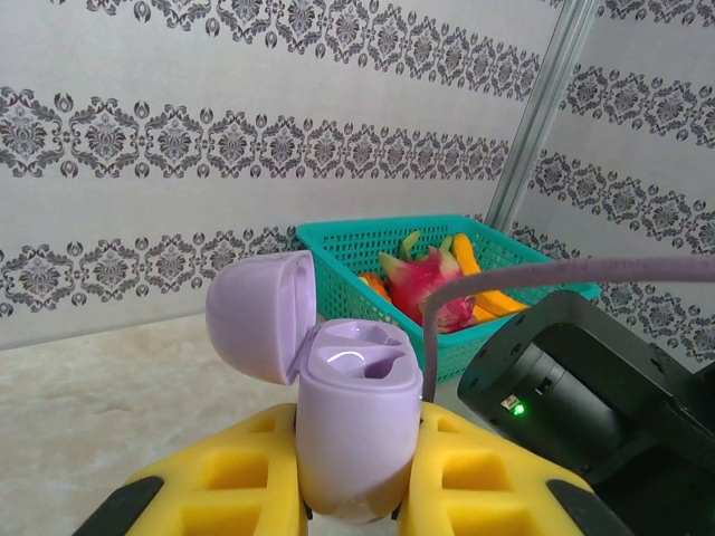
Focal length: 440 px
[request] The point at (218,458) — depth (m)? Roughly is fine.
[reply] I'd say 0.07 metres.
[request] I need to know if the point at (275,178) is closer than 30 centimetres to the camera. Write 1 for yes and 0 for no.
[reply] 0
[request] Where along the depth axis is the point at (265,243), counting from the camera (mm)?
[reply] Roughly 544 millimetres from the viewpoint.
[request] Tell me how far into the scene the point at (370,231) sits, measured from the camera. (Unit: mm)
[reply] I'd estimate 626 millimetres.
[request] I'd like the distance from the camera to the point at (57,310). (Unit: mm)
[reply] Roughly 429 millimetres.
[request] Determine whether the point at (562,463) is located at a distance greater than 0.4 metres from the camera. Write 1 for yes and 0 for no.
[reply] 0
